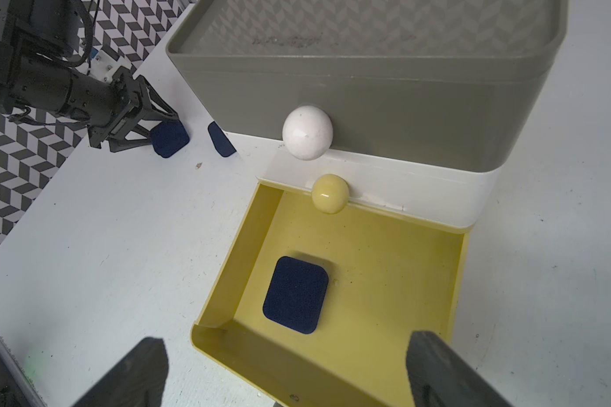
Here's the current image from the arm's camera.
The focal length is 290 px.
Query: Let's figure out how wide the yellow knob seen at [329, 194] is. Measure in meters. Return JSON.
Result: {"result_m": 0.027}
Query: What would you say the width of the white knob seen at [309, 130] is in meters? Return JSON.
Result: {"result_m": 0.027}
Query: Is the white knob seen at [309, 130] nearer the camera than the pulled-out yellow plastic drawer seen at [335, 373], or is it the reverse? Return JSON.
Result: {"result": "white knob"}
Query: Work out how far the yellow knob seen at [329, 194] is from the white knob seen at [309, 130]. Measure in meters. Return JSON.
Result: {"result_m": 0.069}
